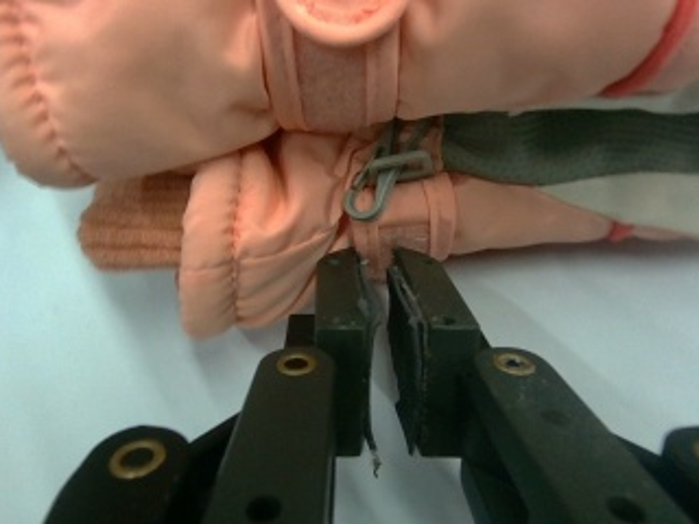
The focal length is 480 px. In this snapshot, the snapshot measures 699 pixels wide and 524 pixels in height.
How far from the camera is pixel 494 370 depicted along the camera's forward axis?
67mm

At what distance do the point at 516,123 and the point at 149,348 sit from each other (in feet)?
0.364

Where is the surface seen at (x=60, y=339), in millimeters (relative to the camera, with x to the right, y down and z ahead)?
(-85, 23, 136)

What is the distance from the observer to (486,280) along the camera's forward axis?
0.377 feet

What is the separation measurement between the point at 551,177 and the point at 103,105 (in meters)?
0.095

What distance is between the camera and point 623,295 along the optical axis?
0.396 feet

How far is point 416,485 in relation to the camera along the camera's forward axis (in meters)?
0.097

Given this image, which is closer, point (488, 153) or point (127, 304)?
point (488, 153)

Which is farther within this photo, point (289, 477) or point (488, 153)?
point (488, 153)

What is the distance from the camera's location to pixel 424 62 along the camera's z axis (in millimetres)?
93

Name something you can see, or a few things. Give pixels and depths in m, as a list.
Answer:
- small grey metal clip [381, 173]: 0.099 m

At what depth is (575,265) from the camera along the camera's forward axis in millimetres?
112

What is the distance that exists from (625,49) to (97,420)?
14.9 centimetres

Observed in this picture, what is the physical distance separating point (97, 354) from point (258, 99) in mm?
88

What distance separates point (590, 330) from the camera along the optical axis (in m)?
0.117

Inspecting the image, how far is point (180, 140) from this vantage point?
9.7 centimetres

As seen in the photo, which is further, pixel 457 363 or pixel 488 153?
pixel 488 153

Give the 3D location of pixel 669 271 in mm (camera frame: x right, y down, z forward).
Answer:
(69, 2, 104)
